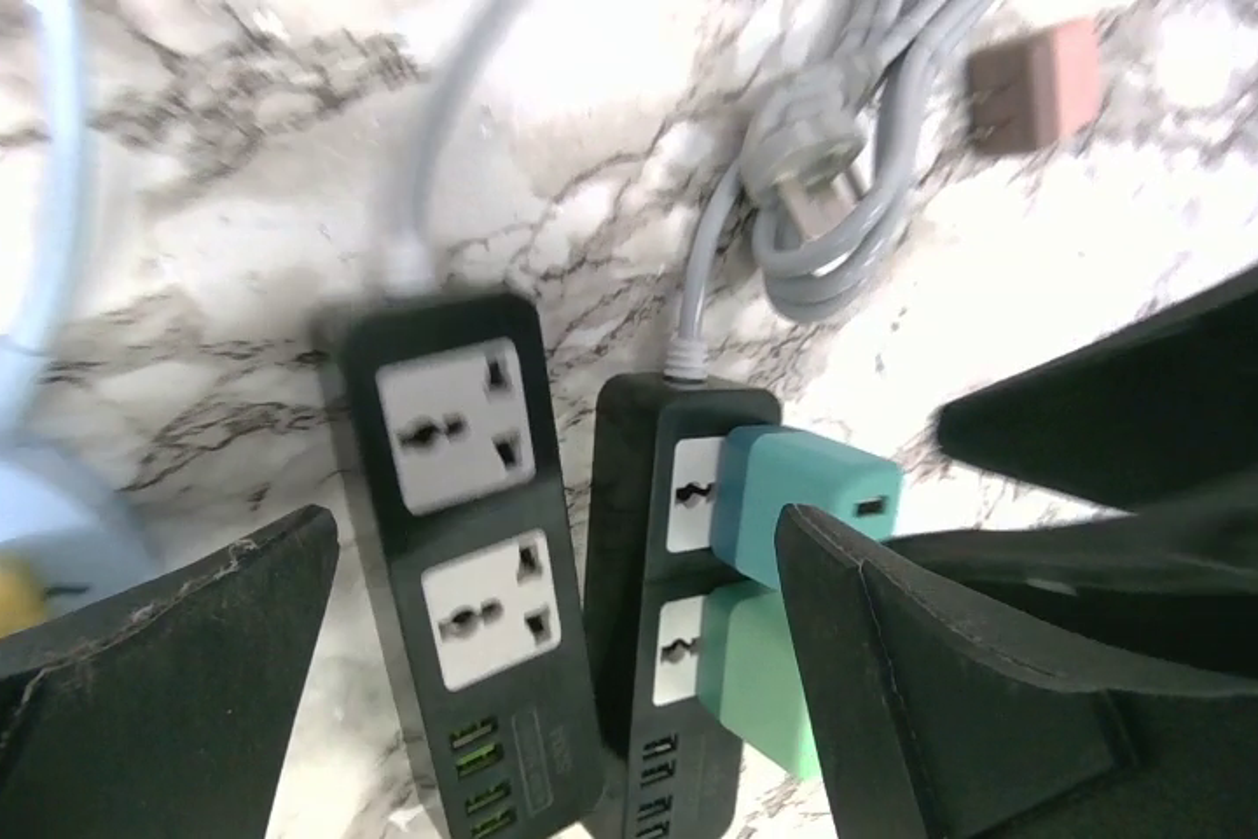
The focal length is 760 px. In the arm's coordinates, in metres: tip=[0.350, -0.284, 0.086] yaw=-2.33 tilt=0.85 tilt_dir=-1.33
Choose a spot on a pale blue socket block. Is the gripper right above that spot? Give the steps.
Pale blue socket block: pixel (787, 467)
Spot straight below the gripper: (476, 480)
Offset right in the image ≈ 0.075 m
Offset up in the image ≈ -0.001 m
Image right, in the arm's axes = (cos(yaw), sin(yaw)) = (cos(-2.33), sin(-2.33)) = (-0.688, -0.725)
Image up, in the arm's axes = (-sin(yaw), cos(yaw)) = (0.725, -0.688)
Move = offset right · image right + offset up · image up = 0.075 · (-0.688, -0.725) + (-0.001) · (0.725, -0.688) = (-0.052, -0.054) m
Target = tip + move = (0.350, -0.284) + (-0.052, -0.054) = (0.298, -0.338) m
Length of the move = √((-0.052)² + (-0.054)²) = 0.075 m
Lined up (within 0.02 m)? 0.075 ≥ 0.02, so no
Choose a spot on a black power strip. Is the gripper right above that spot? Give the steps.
Black power strip: pixel (451, 436)
Spot straight below the gripper: (476, 480)
Offset right in the image ≈ -0.007 m
Offset up in the image ≈ 0.011 m
Image right, in the arm's axes = (cos(yaw), sin(yaw)) = (cos(-2.33), sin(-2.33)) = (-0.688, -0.725)
Image up, in the arm's axes = (-sin(yaw), cos(yaw)) = (0.725, -0.688)
Move = offset right · image right + offset up · image up = -0.007 · (-0.688, -0.725) + 0.011 · (0.725, -0.688) = (0.013, -0.002) m
Target = tip + move = (0.350, -0.284) + (0.013, -0.002) = (0.363, -0.286) m
Length of the move = √(0.013² + (-0.002)²) = 0.013 m
Lined up (within 0.02 m)? 0.013 < 0.02, so yes
